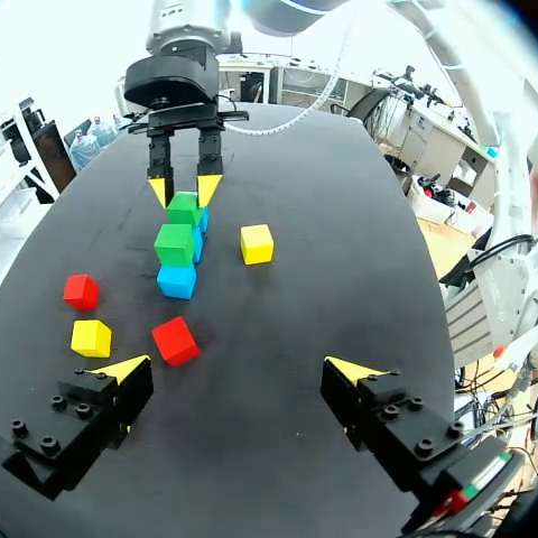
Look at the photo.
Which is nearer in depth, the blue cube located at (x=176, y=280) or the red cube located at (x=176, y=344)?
the red cube
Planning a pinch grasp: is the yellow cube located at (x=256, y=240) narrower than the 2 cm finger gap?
no
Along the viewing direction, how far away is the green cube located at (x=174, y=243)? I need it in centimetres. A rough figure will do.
21 cm
